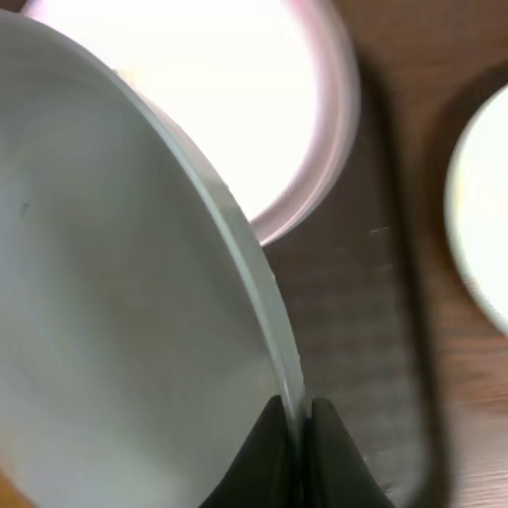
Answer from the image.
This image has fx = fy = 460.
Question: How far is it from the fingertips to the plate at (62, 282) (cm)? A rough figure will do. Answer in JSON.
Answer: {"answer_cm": 8}

